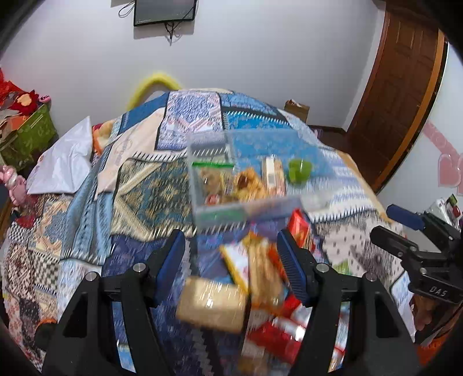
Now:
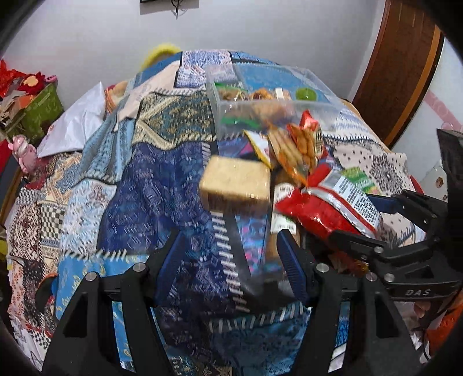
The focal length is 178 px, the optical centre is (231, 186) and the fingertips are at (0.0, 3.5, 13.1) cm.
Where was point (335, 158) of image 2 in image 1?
[324, 251]
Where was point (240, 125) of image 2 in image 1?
[221, 219]
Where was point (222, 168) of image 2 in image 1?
[198, 295]
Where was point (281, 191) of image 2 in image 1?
[255, 317]
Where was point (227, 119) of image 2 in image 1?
[207, 214]
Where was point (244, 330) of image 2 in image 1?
out of view
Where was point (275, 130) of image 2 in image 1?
[257, 243]
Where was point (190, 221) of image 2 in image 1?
[172, 327]
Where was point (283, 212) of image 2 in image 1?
[253, 342]
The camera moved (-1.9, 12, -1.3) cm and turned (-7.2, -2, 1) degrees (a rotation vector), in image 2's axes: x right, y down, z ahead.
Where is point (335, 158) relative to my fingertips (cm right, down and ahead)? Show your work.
Same point in image 1: (324, 251)
Lens distortion: too large to triangulate
Depth by eye ≈ 26.2 cm
Right of the camera ≈ 17.6 cm
Down from the camera ≈ -4.9 cm
From the fingertips = (right, down, depth) − fingertips = (17.6, -4.9, 26.2) − (0.0, 3.5, 13.1) = (17.6, -8.4, 13.1) cm
Between the fingers? no
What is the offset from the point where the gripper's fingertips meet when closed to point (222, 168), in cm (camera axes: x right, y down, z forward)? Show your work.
Same point in image 1: (198, 295)
Lens distortion: too large to triangulate
Depth by eye ≈ 19.7 cm
Right of the camera = (x − centre x) × depth / focal length = (222 − 231) × 19.7 / 178 = -1.0 cm
Down from the camera = (y − centre y) × depth / focal length = (168 − 186) × 19.7 / 178 = -2.0 cm
From the fingertips = (right, down, depth) − fingertips = (-1.0, -2.0, 19.7) − (0.0, 3.5, 13.1) = (-1.0, -5.5, 6.6) cm
Between the fingers? no
